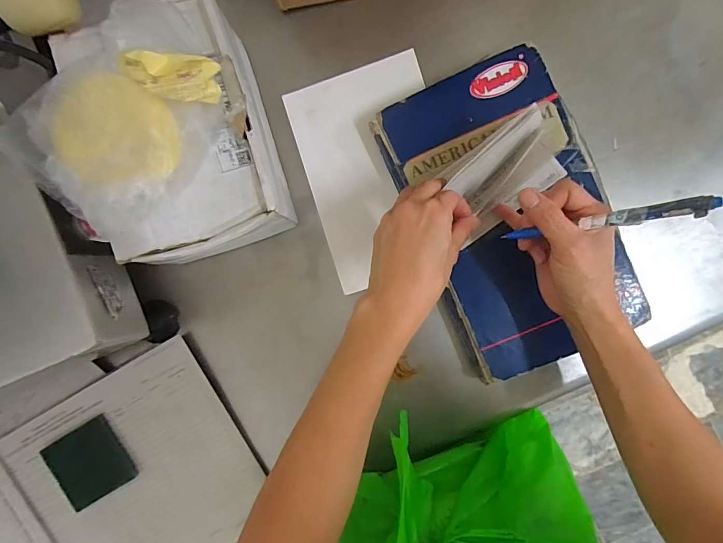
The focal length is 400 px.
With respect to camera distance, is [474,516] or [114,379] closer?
[474,516]

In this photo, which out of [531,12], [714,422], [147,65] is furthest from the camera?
[714,422]

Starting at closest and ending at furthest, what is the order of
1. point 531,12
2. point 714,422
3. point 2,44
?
point 2,44 < point 531,12 < point 714,422

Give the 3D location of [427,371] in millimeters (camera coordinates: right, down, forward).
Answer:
(68, 104, 412)

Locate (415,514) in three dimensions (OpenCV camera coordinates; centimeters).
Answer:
(4.4, 19.5, 32.1)

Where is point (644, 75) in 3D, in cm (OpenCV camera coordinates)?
(26.9, -18.6, 37.9)

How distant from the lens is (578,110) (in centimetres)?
38.4

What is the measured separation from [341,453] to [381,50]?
0.36 m

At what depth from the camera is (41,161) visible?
0.976ft

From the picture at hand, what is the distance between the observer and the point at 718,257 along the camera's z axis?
384mm

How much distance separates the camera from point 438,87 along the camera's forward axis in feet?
1.21

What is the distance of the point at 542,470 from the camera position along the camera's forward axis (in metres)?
0.38

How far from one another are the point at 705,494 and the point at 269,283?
38.3 cm

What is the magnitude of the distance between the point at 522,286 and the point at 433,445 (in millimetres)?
197

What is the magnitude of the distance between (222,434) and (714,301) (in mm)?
507

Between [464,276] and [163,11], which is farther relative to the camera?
[464,276]

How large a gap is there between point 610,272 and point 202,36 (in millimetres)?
379

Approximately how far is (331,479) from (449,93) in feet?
1.09

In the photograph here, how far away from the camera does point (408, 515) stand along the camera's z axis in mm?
316

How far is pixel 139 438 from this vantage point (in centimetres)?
41.8

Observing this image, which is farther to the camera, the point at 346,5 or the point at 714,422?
the point at 714,422

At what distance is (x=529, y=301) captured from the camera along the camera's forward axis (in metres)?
0.37

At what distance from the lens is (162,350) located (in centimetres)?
40.7
